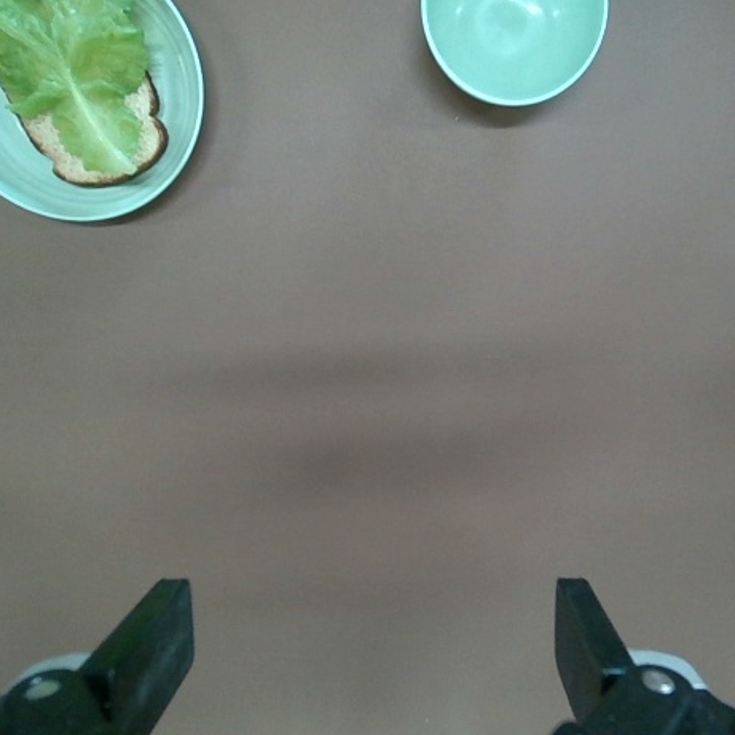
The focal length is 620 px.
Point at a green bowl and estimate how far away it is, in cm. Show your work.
Location: (514, 34)
Endpoints: (426, 38), (601, 38)
Size in pixels = 601 - 426 = 175 px
Actual size ~ 12.8 cm
Distance from the camera = focal length * actual size / size in pixels = 620 * 12.8 / 175 = 45.3 cm
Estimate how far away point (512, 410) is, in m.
0.55
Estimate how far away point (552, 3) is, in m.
0.47
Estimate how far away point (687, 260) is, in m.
0.53
